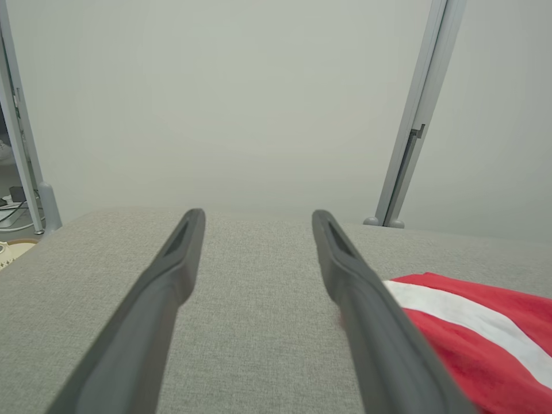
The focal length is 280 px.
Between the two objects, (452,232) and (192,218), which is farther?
(452,232)

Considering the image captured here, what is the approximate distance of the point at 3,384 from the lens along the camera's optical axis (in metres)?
0.20

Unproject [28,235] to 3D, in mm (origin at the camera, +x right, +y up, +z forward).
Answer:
(-962, -112, 1047)

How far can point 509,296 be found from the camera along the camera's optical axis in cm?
26.2

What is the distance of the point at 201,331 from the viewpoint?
10.39 inches

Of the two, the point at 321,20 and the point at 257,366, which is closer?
the point at 257,366

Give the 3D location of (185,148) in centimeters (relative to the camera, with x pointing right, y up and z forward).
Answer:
(-24.6, 16.1, 75.6)

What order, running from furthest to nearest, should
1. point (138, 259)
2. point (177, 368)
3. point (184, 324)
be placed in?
point (138, 259) → point (184, 324) → point (177, 368)

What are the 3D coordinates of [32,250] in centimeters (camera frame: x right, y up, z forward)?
(-34.0, -6.2, 37.8)

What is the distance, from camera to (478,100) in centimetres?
64.7

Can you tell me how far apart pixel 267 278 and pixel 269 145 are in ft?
1.53

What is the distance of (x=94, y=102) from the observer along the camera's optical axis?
0.72 metres

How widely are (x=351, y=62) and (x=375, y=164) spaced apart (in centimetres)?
25.7

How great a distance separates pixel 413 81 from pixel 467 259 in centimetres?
43.0

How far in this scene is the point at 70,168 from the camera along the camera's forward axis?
816 millimetres

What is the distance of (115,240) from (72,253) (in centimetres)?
5.4

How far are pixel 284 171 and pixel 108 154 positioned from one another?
1.660ft

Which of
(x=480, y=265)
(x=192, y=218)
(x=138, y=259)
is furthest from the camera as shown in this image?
(x=480, y=265)

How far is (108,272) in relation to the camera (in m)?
0.33

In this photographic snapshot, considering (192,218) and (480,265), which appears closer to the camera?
(192,218)

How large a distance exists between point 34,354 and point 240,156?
1.959ft

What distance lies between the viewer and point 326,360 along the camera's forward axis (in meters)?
0.25

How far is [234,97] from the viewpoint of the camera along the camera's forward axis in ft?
2.25
